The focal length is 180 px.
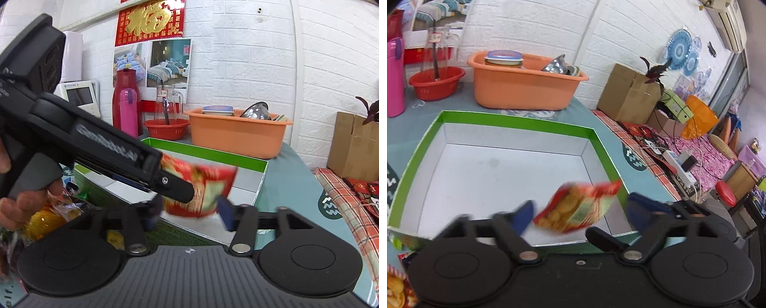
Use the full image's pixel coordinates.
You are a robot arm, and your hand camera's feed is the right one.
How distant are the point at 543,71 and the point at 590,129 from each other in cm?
18.5

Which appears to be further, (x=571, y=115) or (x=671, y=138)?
(x=671, y=138)

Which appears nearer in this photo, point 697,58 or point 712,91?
point 697,58

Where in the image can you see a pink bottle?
(395, 78)

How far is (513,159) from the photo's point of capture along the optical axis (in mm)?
278

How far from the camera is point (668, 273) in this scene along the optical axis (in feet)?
0.149

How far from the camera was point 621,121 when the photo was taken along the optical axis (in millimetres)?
778

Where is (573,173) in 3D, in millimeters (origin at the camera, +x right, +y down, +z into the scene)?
(-14, 19, 307)

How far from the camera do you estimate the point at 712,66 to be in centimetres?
107.6

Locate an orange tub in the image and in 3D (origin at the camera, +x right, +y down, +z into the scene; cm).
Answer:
(522, 87), at (-13.3, -16.8, 35.7)

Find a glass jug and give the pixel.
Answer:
(437,47)

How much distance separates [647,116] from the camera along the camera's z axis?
2.766ft

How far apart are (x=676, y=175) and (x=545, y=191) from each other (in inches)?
21.59

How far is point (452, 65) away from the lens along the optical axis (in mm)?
381

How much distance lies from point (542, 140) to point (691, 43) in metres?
1.196

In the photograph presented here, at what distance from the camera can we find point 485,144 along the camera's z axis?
271 mm

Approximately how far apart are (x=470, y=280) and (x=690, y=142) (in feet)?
4.220

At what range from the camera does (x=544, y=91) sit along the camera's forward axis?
391mm

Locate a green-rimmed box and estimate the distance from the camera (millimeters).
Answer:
(514, 120), 261 millimeters

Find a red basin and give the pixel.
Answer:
(435, 83)

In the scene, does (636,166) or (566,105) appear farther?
(566,105)

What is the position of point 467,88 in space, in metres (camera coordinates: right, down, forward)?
(-0.348, -0.229, 0.427)

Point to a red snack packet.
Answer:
[576,208]
